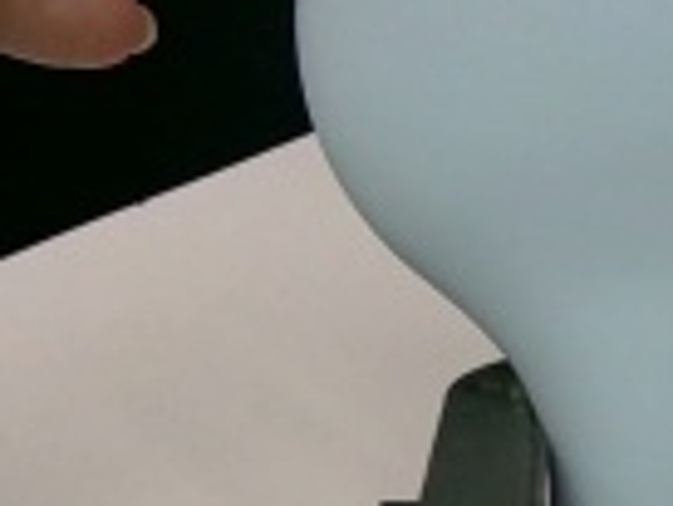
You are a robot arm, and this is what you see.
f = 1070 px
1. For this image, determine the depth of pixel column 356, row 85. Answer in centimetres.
Somewhere near 8.2 cm.
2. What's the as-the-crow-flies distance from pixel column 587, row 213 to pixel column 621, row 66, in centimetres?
Close to 1.0 cm.
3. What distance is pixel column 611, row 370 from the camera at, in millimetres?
71 mm.
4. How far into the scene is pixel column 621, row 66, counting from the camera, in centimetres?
7.1 cm, roughly.
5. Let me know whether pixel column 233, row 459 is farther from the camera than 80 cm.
No.
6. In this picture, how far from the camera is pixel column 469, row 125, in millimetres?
I'd estimate 76 mm.
